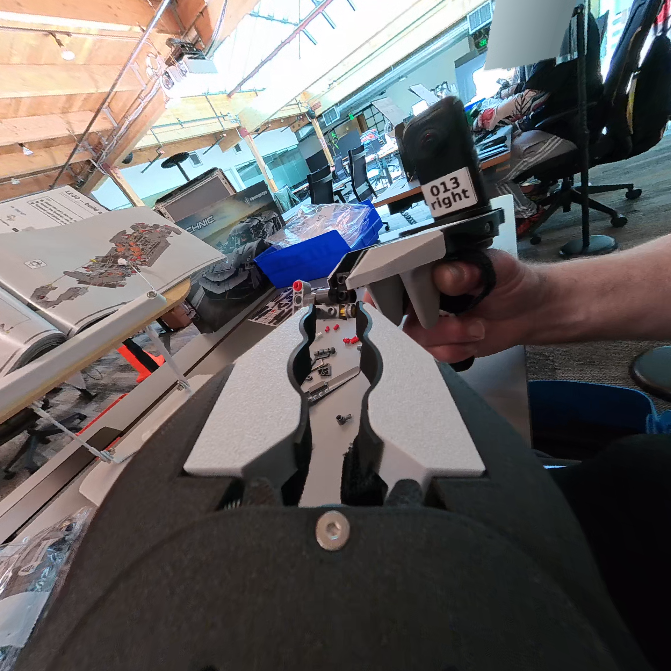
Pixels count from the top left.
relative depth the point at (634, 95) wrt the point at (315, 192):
-1.04 metres
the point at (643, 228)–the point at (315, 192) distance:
2.14 metres
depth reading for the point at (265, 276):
0.83 metres
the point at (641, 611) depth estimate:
0.24 metres
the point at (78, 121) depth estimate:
4.68 metres
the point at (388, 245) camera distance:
0.15 metres
